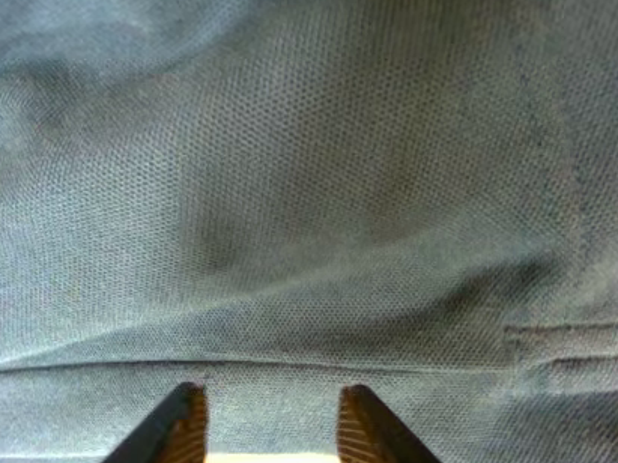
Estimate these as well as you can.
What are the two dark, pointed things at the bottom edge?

They appear to be the tips of the gripper's fingers.

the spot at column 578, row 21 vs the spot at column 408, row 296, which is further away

The spot at column 408, row 296.

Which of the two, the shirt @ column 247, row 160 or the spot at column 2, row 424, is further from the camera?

The spot at column 2, row 424.

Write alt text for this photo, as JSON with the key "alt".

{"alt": "Close-up of wrinkled grey-blue woven fabric with seams, with two dark gripper tips at the bottom edge."}

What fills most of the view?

A wrinkled, textured grey-blue fabric with seams fills most of the view.

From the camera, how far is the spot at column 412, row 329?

Approx. 13.6 centimetres.

